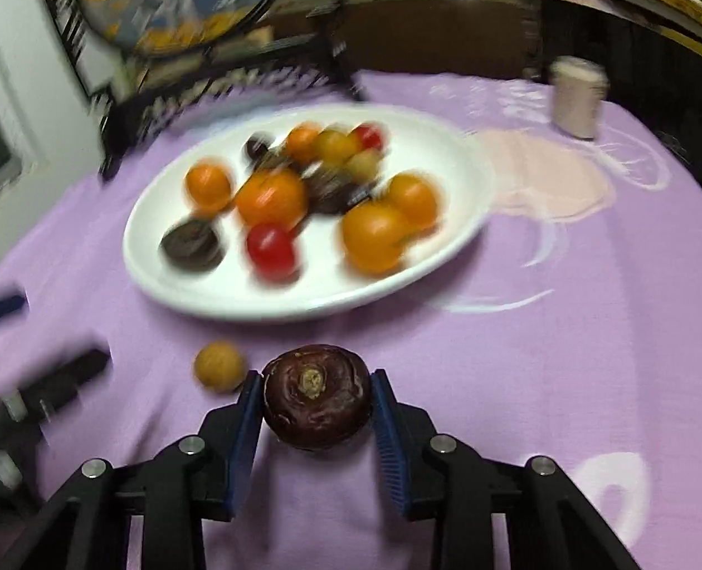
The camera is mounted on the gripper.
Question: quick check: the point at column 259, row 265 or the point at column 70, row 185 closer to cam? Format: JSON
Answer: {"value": "point at column 259, row 265"}

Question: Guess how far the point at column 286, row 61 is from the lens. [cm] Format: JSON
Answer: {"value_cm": 39.8}

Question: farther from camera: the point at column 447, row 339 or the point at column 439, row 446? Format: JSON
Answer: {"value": "point at column 447, row 339"}

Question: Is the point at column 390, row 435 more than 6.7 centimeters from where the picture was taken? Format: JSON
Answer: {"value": true}

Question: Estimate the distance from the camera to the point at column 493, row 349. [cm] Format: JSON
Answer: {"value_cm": 15.2}

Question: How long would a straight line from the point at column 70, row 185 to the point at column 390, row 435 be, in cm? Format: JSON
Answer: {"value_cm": 145.4}

